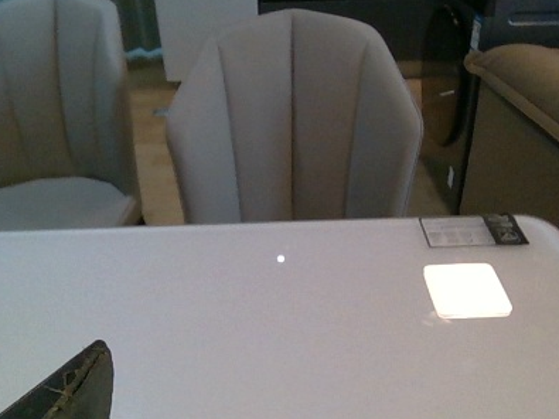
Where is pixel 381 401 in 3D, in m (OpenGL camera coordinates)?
(0.100, -0.188, -0.538)

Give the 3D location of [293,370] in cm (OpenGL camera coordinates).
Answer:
(1.5, -16.7, -57.8)

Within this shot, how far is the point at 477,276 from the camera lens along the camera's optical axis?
0.705m

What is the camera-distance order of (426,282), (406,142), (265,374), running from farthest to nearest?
(406,142) > (426,282) > (265,374)

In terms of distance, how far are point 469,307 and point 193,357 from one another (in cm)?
32.4

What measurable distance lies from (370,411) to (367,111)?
0.605 m

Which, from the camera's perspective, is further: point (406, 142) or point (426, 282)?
point (406, 142)

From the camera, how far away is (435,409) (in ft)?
1.730

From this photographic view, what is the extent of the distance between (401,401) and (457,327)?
5.22 inches

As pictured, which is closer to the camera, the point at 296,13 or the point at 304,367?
the point at 304,367

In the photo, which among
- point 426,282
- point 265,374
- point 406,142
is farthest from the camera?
point 406,142

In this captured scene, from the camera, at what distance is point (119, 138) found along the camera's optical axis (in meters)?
1.371

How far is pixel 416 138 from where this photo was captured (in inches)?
38.69

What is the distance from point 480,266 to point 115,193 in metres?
0.986

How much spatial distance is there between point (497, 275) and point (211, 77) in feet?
1.945

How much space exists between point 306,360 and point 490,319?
22.2 centimetres

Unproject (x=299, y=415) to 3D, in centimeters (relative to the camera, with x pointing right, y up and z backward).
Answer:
(1.9, -19.6, -52.7)

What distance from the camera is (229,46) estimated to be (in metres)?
1.016

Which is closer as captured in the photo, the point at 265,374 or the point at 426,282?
the point at 265,374

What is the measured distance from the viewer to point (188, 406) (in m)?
0.541

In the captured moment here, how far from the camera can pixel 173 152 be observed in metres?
1.010

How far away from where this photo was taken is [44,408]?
0.079 metres

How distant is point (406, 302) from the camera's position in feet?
2.193
